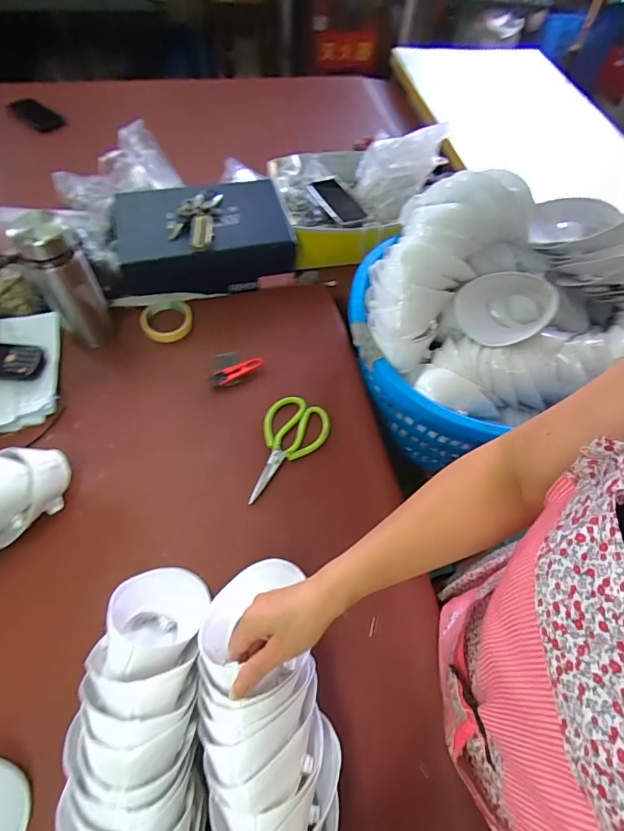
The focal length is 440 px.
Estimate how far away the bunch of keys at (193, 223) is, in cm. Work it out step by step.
Opposite edges: (211, 192), (194, 249)
Real span across the line of sight ≈ 11.3 cm
Span in pixels = √((211 − 194)² + (249 − 192)²) = 59 px
Distance from the camera = focal length × real span ÷ span in pixels = 440 × 11.3 ÷ 59 = 84.3 cm
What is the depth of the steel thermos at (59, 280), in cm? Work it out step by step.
Opposite edges: (20, 215), (106, 342)
Real span across the line of sight ≈ 25.0 cm
Span in pixels = √((106 − 20)² + (342 − 215)²) = 153 px
Distance from the camera = focal length × real span ÷ span in pixels = 440 × 25.0 ÷ 153 = 71.9 cm
